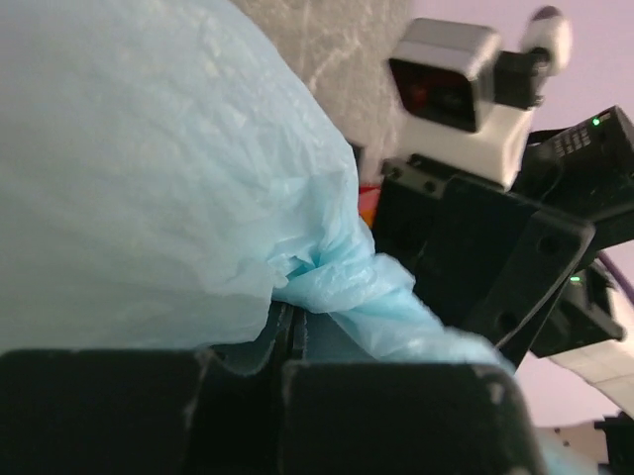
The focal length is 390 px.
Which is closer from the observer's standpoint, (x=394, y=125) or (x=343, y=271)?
(x=343, y=271)

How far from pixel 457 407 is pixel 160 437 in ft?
0.077

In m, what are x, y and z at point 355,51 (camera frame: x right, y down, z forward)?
(0.050, -0.239, 0.490)

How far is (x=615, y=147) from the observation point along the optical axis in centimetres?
19.0

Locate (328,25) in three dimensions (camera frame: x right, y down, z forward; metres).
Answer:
(0.014, -0.235, 0.421)

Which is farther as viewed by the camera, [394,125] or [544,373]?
[544,373]

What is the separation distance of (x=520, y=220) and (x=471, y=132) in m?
0.048

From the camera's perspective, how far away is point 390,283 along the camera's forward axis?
0.369 feet

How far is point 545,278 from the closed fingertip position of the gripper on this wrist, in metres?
0.095

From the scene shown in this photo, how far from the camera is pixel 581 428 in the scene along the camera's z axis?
415 mm

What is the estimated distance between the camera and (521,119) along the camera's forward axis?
0.554ft

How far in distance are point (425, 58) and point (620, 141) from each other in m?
0.112

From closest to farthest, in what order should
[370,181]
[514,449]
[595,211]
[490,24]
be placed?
[514,449], [595,211], [370,181], [490,24]

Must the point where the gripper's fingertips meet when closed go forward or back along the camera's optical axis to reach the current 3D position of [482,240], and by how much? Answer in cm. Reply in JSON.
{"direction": "forward", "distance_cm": 2.1}

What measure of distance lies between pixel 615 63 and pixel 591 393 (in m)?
0.575

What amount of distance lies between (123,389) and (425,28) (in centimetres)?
17.8

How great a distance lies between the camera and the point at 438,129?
0.189 m

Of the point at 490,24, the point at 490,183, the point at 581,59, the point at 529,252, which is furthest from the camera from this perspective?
the point at 490,24

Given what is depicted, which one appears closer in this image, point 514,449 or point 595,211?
point 514,449

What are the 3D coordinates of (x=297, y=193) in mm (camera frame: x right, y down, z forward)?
(-5, -14, 116)

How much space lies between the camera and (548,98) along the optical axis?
2.188 ft

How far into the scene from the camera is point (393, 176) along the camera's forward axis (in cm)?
20.6

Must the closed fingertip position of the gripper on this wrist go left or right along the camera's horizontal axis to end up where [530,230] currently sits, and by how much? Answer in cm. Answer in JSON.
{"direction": "right", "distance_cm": 9.2}

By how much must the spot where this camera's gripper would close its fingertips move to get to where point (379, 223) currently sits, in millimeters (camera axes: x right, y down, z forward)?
(42, -27, 68)

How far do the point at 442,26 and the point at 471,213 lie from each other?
8.0cm

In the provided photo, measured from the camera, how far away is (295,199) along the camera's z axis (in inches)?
4.54

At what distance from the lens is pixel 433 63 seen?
0.156 meters
